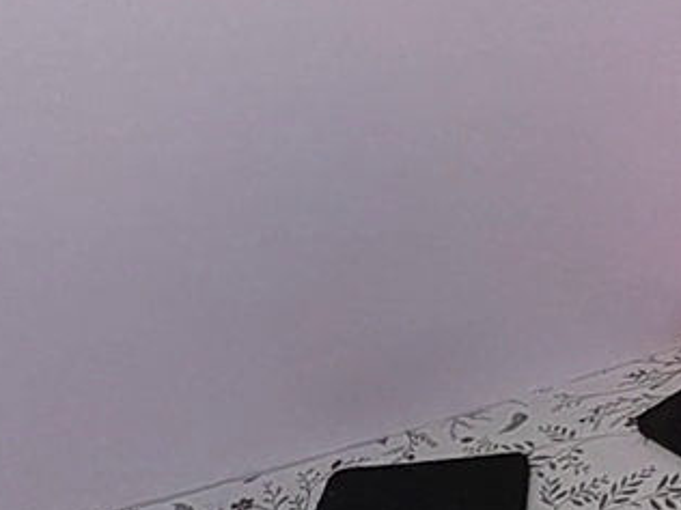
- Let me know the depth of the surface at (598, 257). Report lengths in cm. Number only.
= 52.0
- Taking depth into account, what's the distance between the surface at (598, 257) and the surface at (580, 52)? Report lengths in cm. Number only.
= 15.2
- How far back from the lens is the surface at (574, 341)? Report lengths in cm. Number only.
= 54.1
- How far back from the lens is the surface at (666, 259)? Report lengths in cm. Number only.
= 52.0
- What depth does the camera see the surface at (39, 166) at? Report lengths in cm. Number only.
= 50.4
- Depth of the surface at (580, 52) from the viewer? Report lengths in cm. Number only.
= 47.6
